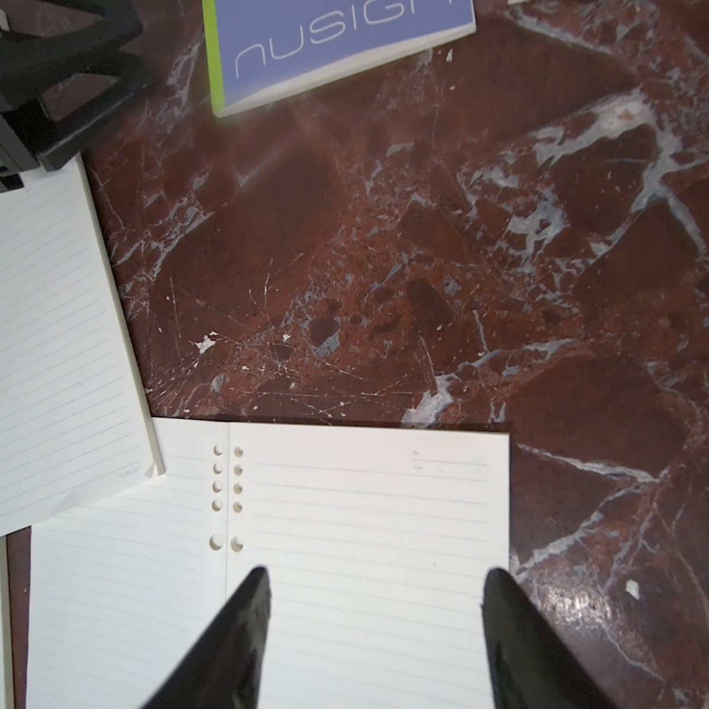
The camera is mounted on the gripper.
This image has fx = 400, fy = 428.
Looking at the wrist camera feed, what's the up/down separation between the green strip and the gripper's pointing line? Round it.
Up by 5 inches.
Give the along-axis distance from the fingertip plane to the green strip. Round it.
8 inches.
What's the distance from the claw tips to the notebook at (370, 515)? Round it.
4 inches.
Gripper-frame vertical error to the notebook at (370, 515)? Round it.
Down by 3 inches.
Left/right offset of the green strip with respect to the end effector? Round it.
Left by 4 inches.
